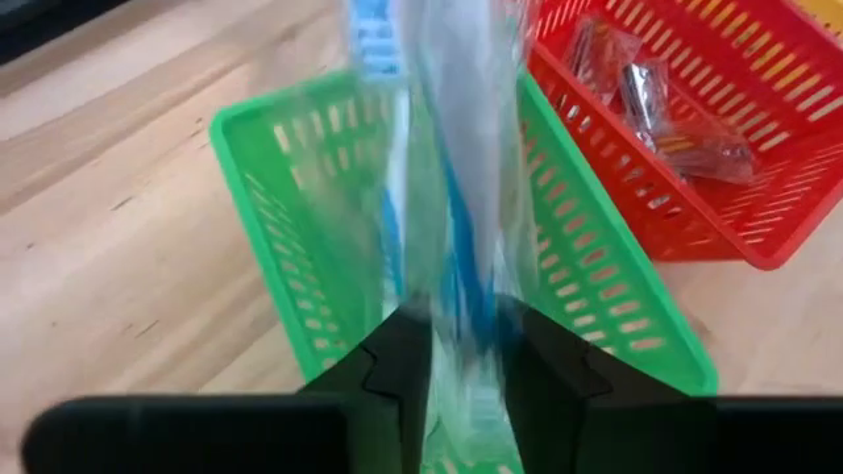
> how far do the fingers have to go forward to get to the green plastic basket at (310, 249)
6.5 cm.
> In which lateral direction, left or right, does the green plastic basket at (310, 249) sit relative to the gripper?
Left.
